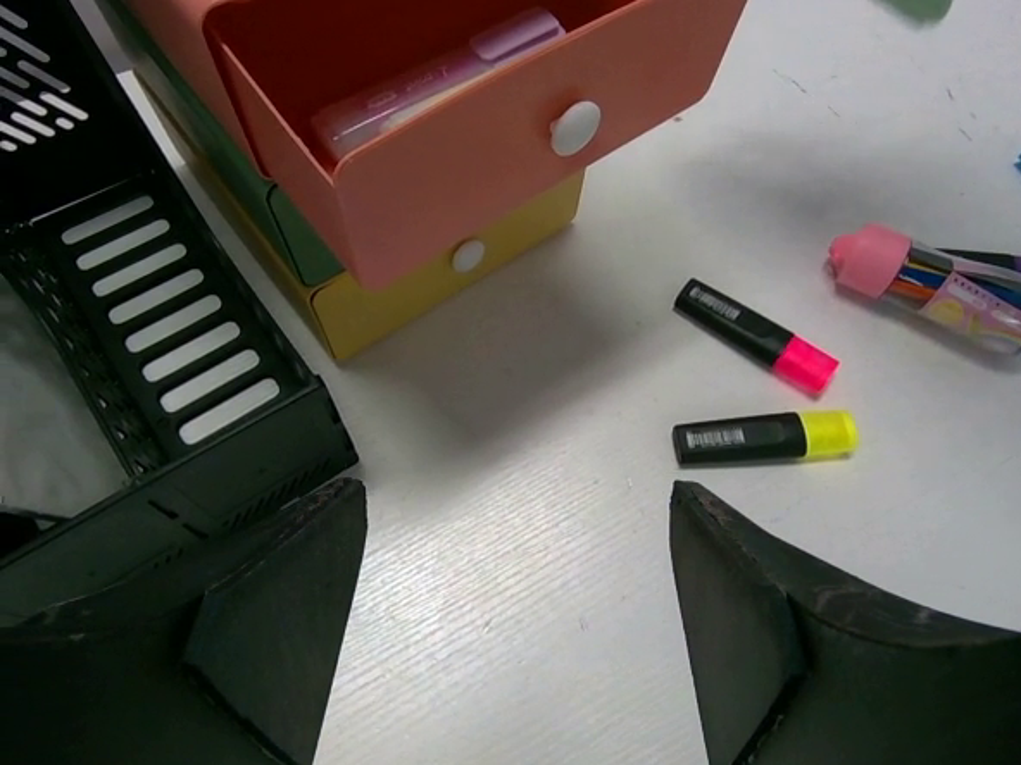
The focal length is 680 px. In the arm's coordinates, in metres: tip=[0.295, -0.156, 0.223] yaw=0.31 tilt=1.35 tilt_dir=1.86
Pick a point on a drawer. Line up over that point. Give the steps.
Drawer: at (388, 205)
Where the gripper would land: (490, 644)
Offset right in the image ~ -0.042 m
Offset up in the image ~ 0.109 m
Image right, in the arm's axes = (cos(yaw), sin(yaw)) = (cos(0.31), sin(0.31)) = (0.952, 0.305)
Image up, in the arm's axes = (-sin(yaw), cos(yaw)) = (-0.305, 0.952)
Move = offset right * image right + offset up * image up = -0.042 * (0.952, 0.305) + 0.109 * (-0.305, 0.952) = (-0.073, 0.091) m
Goal = tip + move = (0.295, -0.156) + (-0.073, 0.091) = (0.222, -0.065) m
Distance to move = sqrt((-0.073)**2 + 0.091**2) = 0.117 m
Already lined up (within 0.02 m)? 0.117 >= 0.02, so no
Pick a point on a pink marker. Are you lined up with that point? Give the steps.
Pink marker: at (347, 124)
Where the gripper would land: (490, 644)
Offset right in the image ~ -0.066 m
Offset up in the image ~ 0.167 m
Image right, in the arm's axes = (cos(yaw), sin(yaw)) = (cos(0.31), sin(0.31)) = (0.952, 0.305)
Image up, in the arm's axes = (-sin(yaw), cos(yaw)) = (-0.305, 0.952)
Move = offset right * image right + offset up * image up = -0.066 * (0.952, 0.305) + 0.167 * (-0.305, 0.952) = (-0.114, 0.139) m
Goal = tip + move = (0.295, -0.156) + (-0.114, 0.139) = (0.181, -0.017) m
Distance to move = sqrt((-0.114)**2 + 0.139**2) = 0.180 m
Lined up (within 0.02 m)? 0.180 >= 0.02, so no
